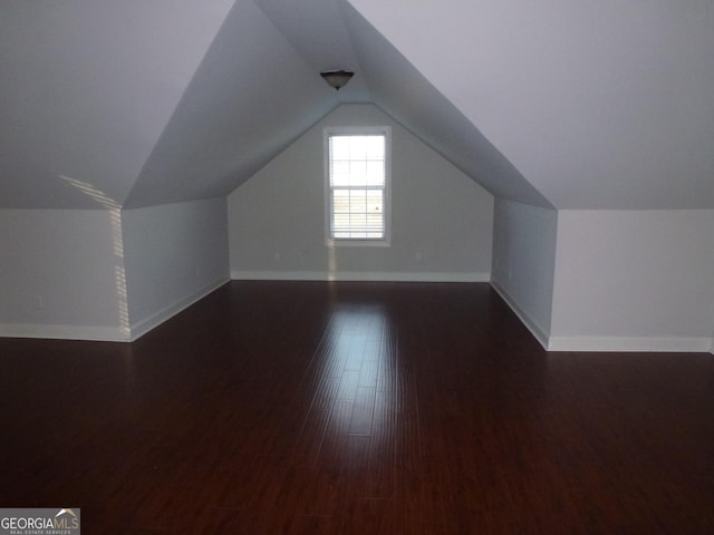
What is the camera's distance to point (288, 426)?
305 cm

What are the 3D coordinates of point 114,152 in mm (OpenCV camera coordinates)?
(-1664, -792, 3535)

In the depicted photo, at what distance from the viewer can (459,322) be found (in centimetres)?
518

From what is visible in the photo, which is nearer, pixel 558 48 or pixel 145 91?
pixel 558 48

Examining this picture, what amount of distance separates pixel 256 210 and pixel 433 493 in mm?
5380

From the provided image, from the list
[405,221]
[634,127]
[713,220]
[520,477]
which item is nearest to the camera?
[520,477]

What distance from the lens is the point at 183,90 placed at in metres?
3.07

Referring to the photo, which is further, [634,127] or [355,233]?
[355,233]

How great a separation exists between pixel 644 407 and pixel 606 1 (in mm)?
2401

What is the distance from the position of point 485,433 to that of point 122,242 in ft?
10.9

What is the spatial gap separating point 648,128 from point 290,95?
9.95 ft

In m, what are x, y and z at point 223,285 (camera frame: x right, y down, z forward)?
(-1.77, 0.24, 6.84)

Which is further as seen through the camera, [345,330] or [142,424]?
[345,330]

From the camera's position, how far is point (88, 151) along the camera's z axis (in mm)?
3523

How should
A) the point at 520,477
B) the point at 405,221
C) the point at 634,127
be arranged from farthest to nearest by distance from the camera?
the point at 405,221, the point at 634,127, the point at 520,477

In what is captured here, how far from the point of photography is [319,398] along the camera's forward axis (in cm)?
343

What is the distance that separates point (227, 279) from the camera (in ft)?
23.4

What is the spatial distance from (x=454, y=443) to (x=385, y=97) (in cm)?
356

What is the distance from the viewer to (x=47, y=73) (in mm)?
2896

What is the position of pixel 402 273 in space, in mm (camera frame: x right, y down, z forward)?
(628, 85, 7164)

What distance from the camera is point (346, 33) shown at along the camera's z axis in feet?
11.4

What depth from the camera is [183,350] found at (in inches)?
172

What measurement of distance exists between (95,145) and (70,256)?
4.79ft
